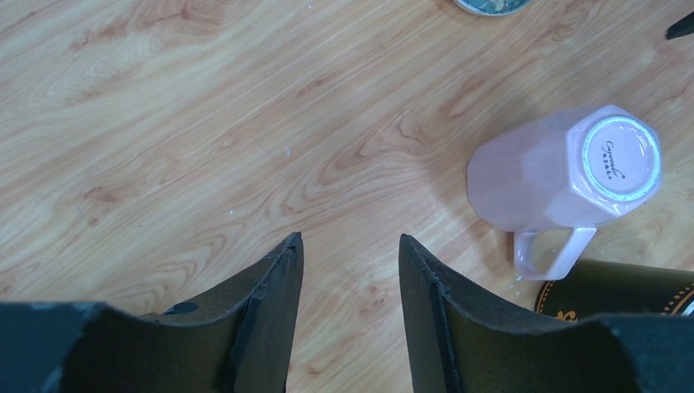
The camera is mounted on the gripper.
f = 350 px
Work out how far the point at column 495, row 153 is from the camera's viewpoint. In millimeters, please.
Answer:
It's 258 millimeters away.
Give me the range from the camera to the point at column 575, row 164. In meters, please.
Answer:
0.190 meters from the camera.
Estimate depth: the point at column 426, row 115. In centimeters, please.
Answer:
The depth is 29.8 centimeters.
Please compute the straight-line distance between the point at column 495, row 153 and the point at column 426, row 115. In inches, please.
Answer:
It's about 2.7 inches.
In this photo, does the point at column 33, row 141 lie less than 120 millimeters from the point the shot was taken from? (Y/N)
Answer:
N.
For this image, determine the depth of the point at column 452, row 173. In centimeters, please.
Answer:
The depth is 29.7 centimeters.
